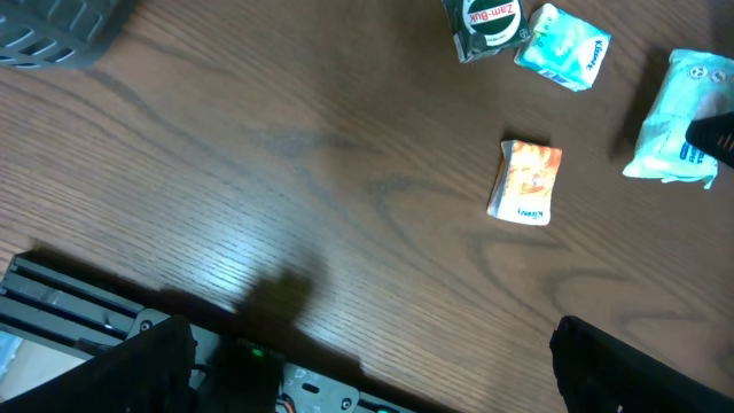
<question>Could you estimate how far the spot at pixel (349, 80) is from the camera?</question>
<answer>0.336 meters.</answer>
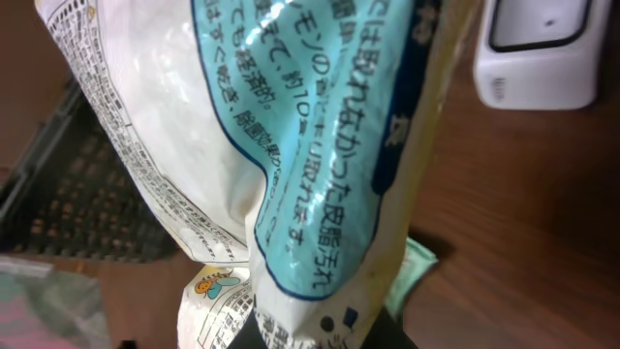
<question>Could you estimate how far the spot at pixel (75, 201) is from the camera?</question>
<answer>0.500 meters.</answer>
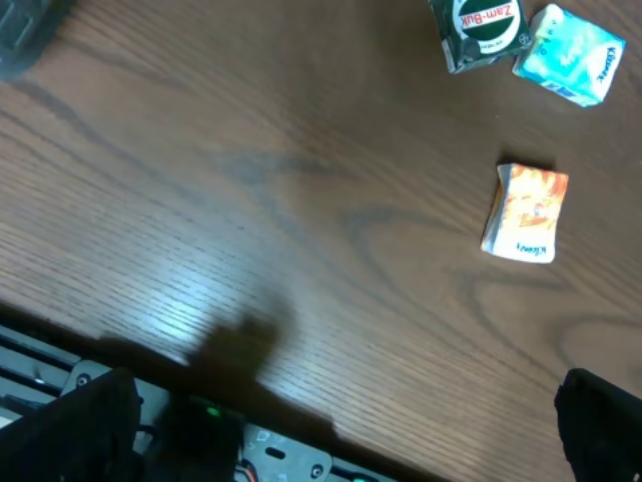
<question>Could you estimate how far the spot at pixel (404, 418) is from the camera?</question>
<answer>0.364 meters.</answer>
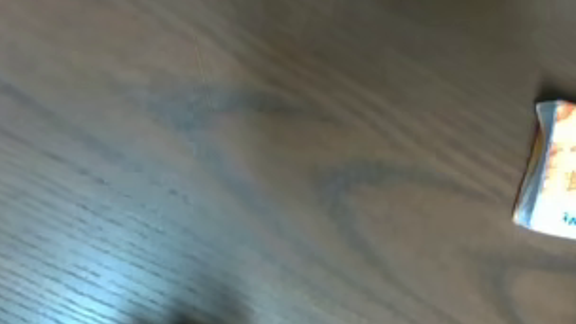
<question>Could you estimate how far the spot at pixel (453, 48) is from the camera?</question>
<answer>0.357 meters.</answer>
